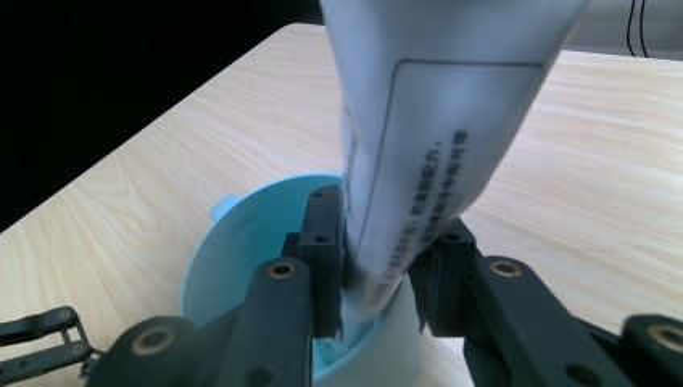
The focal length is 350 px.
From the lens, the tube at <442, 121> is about 0.05m away.
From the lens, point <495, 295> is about 0.06m away.
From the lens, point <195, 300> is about 0.14m away.
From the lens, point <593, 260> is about 0.19m away.
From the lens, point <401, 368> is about 0.14m away.
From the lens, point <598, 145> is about 0.24m away.
